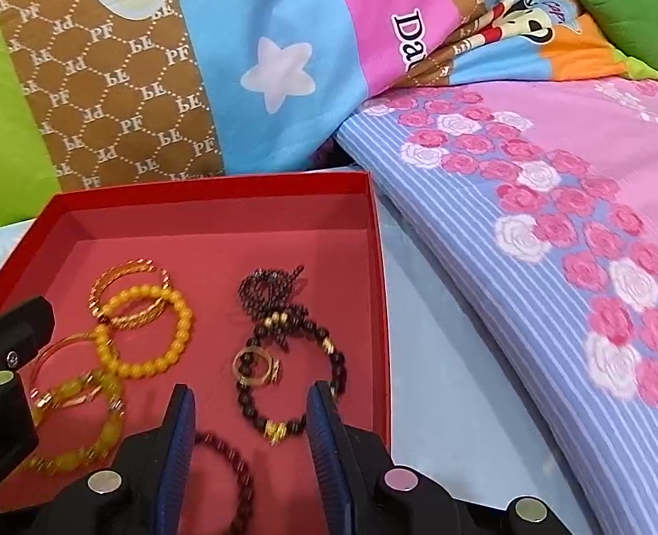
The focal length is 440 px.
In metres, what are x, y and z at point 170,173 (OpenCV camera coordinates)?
(-0.127, -0.078, 0.337)

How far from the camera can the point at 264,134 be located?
1.149 feet

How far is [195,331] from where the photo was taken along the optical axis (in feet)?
0.835

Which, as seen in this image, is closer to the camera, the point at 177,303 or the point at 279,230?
the point at 177,303

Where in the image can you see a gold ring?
(256, 368)

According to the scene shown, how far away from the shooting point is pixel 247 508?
0.174 meters

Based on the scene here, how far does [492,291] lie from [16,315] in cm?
21.8

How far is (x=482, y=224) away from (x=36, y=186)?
13.82 inches

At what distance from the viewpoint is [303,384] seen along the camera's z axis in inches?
8.93

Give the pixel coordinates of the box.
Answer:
(378, 310)

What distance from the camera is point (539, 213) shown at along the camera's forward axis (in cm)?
26.2

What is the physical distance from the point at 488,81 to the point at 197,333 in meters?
0.380

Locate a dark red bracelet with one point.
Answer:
(245, 487)

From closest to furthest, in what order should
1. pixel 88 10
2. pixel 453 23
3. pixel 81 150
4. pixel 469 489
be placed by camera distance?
pixel 469 489 → pixel 88 10 → pixel 81 150 → pixel 453 23

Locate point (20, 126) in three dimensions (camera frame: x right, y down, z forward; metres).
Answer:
(-0.247, -0.122, 0.284)

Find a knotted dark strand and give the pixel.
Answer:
(269, 285)

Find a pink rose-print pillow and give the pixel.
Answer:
(637, 274)

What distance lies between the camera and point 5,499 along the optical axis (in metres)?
0.166

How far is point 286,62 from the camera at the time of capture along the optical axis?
325mm

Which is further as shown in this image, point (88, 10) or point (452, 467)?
point (88, 10)

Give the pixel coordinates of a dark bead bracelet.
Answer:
(336,360)

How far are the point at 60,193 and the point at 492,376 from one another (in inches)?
12.87

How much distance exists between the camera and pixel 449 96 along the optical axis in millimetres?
393
